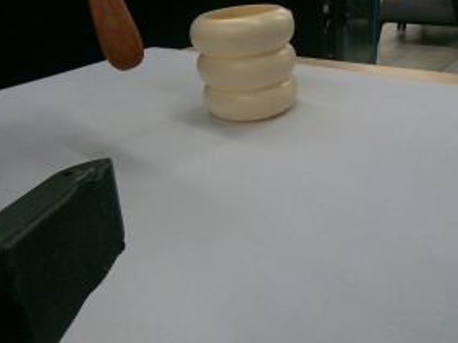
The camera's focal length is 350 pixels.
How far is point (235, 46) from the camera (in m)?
0.317
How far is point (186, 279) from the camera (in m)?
0.194
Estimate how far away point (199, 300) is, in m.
0.181
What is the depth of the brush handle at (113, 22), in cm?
25.3
